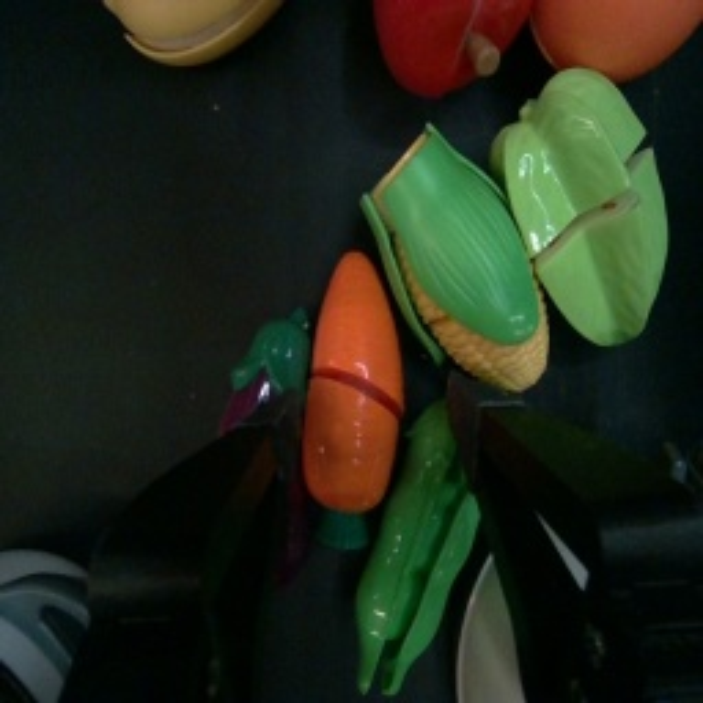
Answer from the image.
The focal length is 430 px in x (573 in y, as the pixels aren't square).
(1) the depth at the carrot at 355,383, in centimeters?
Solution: 15.1 centimeters.
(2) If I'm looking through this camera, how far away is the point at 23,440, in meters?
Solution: 0.180 meters.
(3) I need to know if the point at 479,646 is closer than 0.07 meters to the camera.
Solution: No.
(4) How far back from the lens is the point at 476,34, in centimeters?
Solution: 14.0 centimeters.
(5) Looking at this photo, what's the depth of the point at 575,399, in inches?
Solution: 7.1 inches.
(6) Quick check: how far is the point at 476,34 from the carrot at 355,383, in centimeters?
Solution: 9.5 centimeters.
